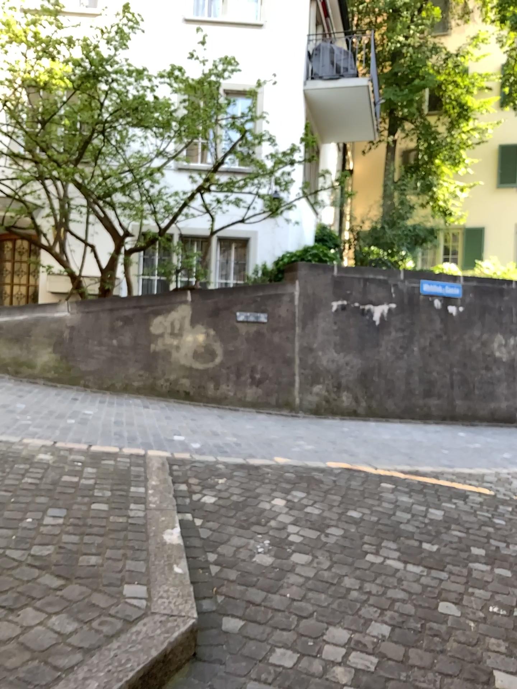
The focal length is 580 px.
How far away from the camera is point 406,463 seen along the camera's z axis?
4797 millimetres

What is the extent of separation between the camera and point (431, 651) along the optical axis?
2043 millimetres

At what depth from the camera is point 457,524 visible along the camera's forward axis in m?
3.23

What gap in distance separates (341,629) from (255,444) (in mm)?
2762

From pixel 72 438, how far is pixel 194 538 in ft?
5.97

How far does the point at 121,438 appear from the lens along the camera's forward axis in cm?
449

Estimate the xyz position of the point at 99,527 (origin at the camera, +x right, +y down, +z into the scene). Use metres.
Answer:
(-0.72, 0.83, 2.60)

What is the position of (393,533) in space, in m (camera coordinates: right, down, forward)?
(0.71, 1.01, 3.07)

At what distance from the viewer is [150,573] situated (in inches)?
88.6

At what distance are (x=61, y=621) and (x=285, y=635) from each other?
79 cm

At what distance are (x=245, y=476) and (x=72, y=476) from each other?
1103 mm

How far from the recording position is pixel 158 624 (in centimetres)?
192

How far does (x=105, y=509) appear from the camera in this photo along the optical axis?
9.26 ft

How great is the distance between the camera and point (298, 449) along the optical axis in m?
4.83

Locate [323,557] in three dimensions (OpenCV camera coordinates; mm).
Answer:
(300, 1015, 2736)

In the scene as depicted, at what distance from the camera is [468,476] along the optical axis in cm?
453
